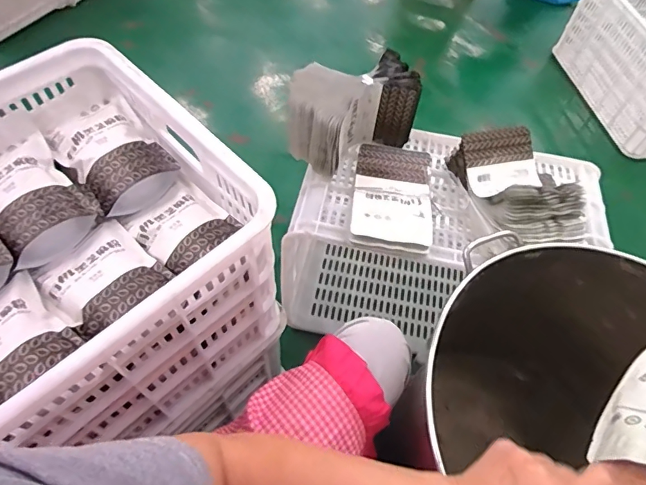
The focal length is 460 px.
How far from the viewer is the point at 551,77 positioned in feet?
6.16

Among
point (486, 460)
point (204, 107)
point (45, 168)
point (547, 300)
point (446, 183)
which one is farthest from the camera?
point (204, 107)

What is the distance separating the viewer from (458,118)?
1704 millimetres

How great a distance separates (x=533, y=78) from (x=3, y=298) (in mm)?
1968

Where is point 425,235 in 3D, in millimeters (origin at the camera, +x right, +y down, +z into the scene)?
(174, -11, 786)

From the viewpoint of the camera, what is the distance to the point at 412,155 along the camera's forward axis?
0.90 meters

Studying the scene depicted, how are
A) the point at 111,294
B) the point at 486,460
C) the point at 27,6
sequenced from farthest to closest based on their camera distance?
1. the point at 27,6
2. the point at 111,294
3. the point at 486,460

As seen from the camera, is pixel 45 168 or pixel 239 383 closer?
pixel 45 168

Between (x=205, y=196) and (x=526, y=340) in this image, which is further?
(x=526, y=340)

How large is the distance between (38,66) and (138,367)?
0.44 m

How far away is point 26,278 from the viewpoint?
22.13 inches

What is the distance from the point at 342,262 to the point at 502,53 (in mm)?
1321

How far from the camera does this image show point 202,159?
601 mm

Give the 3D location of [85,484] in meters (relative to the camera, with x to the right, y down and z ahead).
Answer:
(-0.131, 0.133, 0.255)

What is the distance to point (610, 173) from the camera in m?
1.66

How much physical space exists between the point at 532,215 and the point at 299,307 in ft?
2.05

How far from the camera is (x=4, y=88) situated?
62.4cm

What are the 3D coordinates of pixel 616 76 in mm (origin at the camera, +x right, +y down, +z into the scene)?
(1034, -584, 1636)

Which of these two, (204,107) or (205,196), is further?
(204,107)

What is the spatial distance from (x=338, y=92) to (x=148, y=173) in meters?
0.40

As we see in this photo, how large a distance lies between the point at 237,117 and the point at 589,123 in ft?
4.26

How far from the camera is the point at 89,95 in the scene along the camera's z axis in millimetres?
683

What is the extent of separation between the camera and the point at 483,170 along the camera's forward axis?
858 mm
